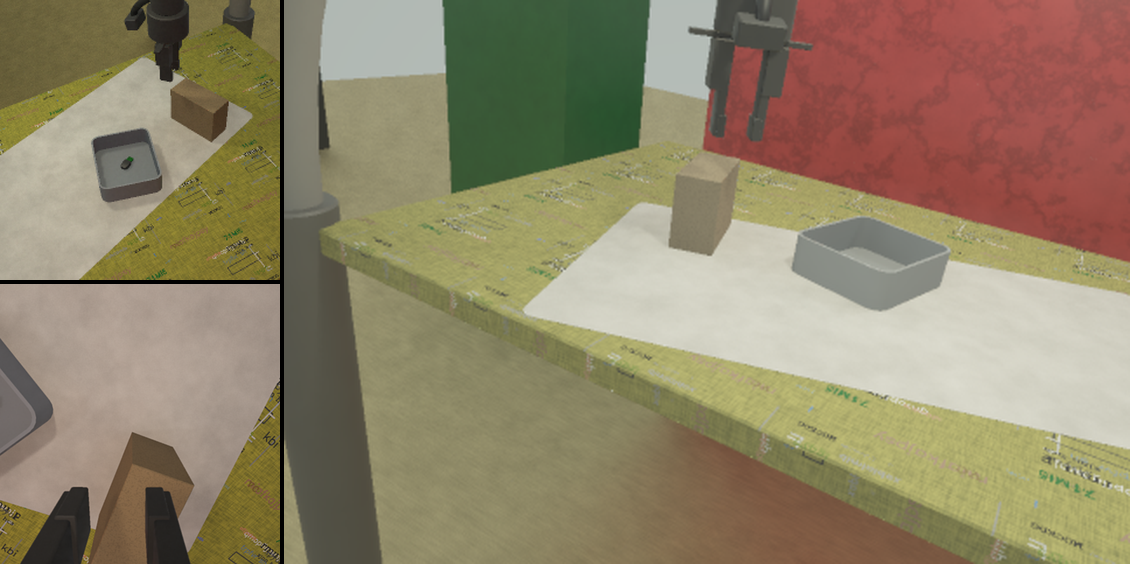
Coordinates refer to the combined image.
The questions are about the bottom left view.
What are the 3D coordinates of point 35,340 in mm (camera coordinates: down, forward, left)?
(-88, 219, 111)

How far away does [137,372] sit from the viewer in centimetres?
23.1

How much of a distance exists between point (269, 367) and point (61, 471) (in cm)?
26.9

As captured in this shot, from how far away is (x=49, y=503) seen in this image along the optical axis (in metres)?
0.266

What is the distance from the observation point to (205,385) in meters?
0.238

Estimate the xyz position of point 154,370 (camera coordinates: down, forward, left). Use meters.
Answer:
(-0.059, 0.231, -0.015)

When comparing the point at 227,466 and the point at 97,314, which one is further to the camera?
the point at 227,466

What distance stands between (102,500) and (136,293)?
0.786 ft

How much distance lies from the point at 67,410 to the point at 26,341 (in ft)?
0.273

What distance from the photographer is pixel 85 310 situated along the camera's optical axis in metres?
0.214

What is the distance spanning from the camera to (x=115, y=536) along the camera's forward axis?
0.575 ft

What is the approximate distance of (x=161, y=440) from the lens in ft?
0.825

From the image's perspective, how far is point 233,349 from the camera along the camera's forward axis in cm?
23.0

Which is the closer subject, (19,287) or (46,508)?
(19,287)

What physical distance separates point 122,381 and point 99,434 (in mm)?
67

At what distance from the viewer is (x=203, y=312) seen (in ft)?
0.720
